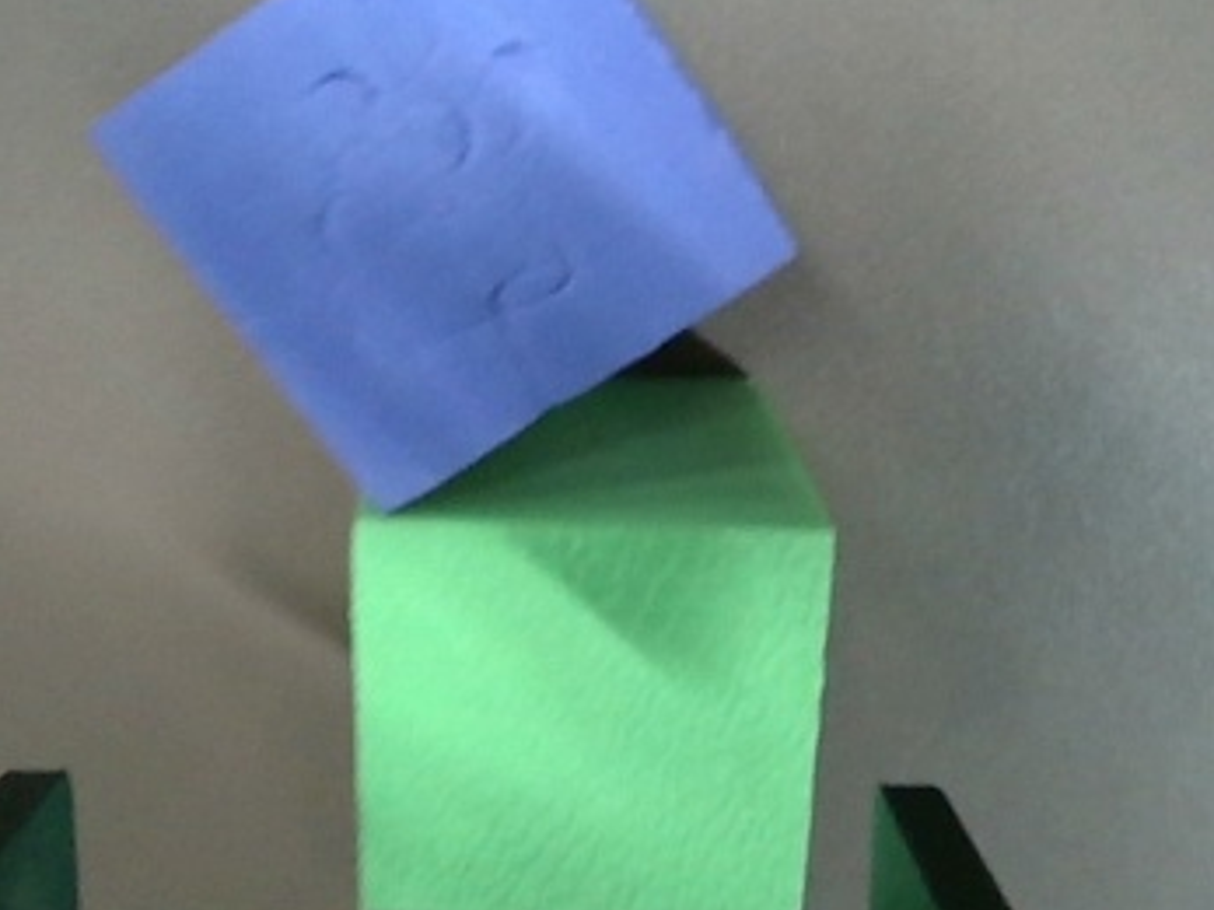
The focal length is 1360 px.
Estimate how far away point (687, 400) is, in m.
0.218
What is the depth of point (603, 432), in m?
0.204
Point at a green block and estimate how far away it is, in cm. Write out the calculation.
Pixel: (593, 698)
Endpoints: (351, 651), (823, 651)
Span in pixels = 823 - 351 = 472 px
Real span: about 6.1 cm
Depth = focal length * real span / span in pixels = 1360 * 6.1 / 472 = 17.6 cm
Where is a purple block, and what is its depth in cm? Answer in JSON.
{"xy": [446, 173], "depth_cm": 15.7}
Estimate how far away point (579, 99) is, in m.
0.155
